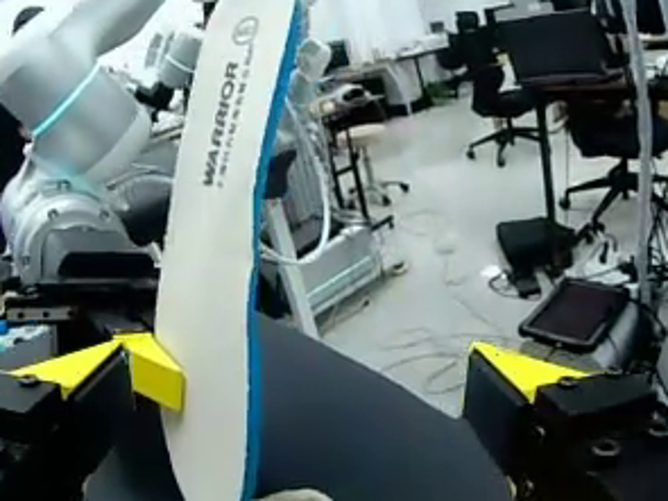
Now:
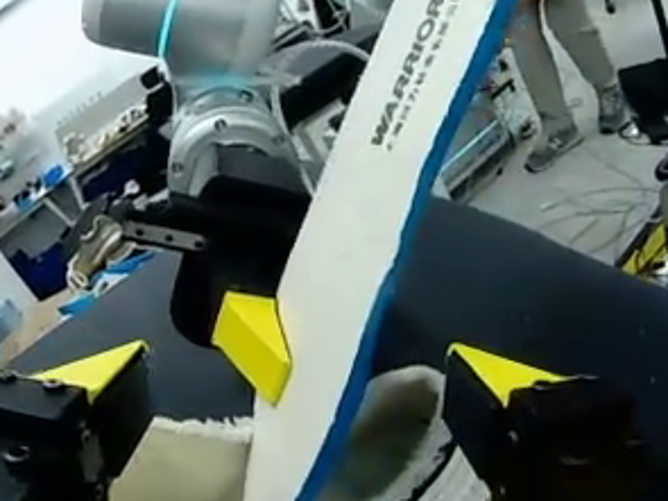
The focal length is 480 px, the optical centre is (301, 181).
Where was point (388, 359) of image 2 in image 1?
[268, 482]
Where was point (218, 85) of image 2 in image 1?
moved
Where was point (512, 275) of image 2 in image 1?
[383, 423]
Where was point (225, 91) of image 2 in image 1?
moved
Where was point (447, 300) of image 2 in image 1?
[326, 436]
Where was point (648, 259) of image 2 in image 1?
hidden
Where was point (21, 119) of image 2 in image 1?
out of view
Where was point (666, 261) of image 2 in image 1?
hidden
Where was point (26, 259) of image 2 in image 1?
out of view
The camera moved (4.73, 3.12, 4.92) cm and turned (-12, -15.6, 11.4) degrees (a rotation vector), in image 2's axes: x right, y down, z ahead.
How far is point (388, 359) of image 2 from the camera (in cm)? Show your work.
Match in image 1: (268, 482)
Lens distortion: too large to triangulate
Depth by eye ≈ 26.4 cm
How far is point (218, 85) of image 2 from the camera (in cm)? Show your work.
Match in image 1: it moved, so can't triangulate
Depth by eye ≈ 36.8 cm
